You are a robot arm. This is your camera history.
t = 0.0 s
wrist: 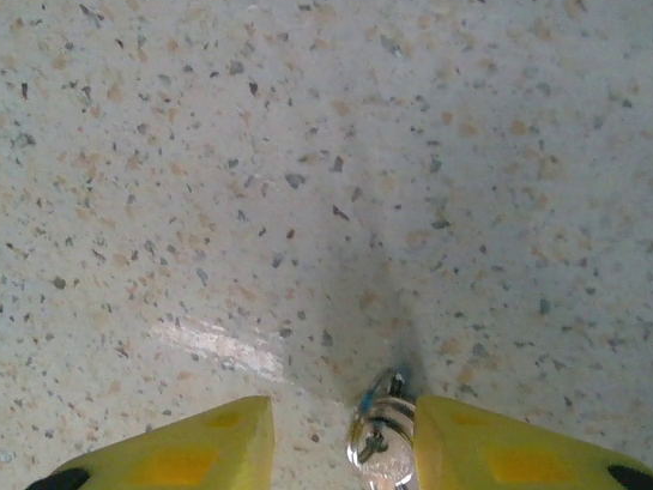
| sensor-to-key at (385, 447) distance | 10.4cm |
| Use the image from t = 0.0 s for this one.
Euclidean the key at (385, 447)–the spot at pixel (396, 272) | 4.0cm |
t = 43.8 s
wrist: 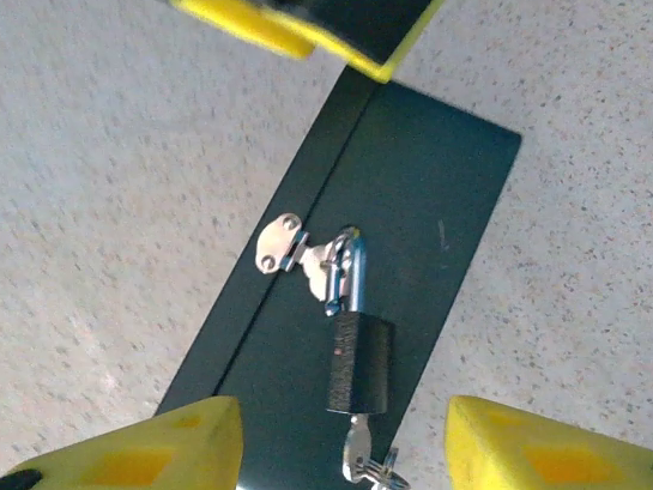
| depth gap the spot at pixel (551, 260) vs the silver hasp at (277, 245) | 12.0cm |
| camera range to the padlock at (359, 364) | 13.7cm |
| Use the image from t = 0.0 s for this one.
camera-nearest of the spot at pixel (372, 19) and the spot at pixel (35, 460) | the spot at pixel (372, 19) |
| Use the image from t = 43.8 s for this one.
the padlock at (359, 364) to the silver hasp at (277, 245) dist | 5.5cm |
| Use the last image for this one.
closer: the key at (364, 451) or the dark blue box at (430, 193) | the key |
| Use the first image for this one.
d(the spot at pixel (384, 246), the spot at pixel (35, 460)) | 12.3cm |
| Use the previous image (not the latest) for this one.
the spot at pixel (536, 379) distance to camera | 9.5cm |
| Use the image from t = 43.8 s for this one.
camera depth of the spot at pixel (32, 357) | 29.6cm |
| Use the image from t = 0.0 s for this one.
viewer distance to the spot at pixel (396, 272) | 9.9cm |
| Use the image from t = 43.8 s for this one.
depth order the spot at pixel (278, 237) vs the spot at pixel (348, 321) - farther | the spot at pixel (278, 237) |
